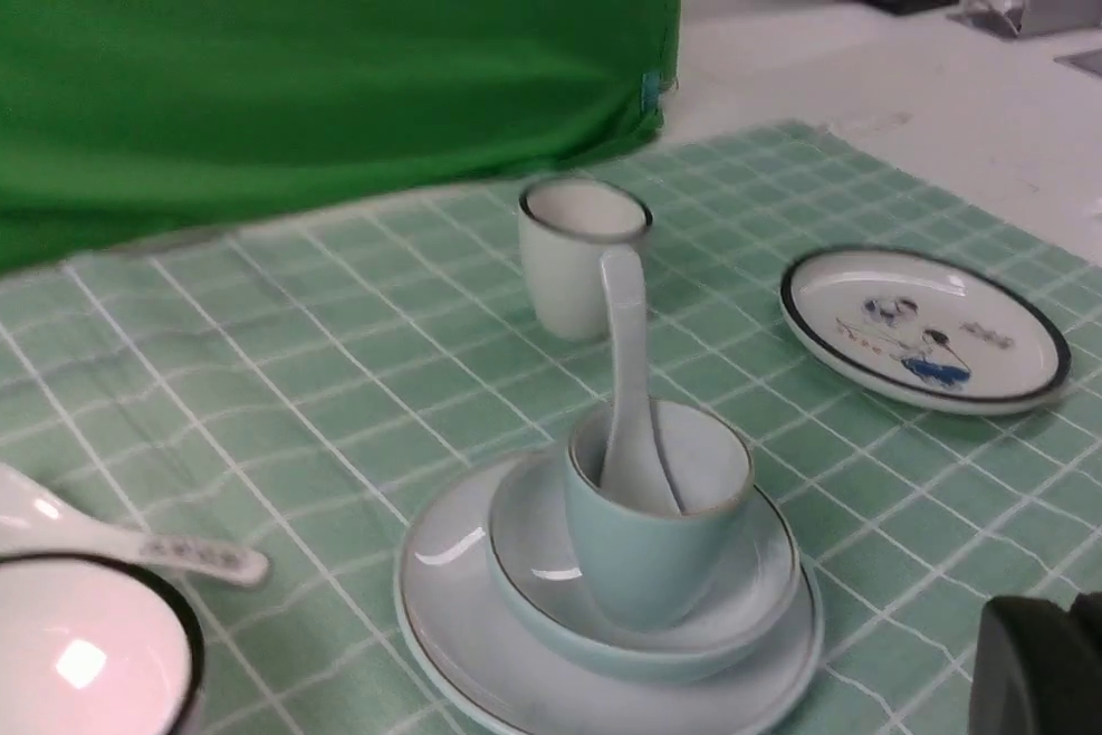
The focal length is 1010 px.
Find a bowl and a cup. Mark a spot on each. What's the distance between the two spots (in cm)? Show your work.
Bowl: pixel (76, 635), depth ≈ 35.1 cm
Cup: pixel (647, 554), depth ≈ 37.4 cm
Gap in the image plane ≈ 19.8 cm
Depth gap = 37.4 − 35.1 = 2.3 cm
Total distance = √(gap in the image plane² + depth gap²) = √(19.8² + 2.3²) = 19.9 cm
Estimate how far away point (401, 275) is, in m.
0.64
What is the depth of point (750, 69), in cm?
110.6
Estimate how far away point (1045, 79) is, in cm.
127.8
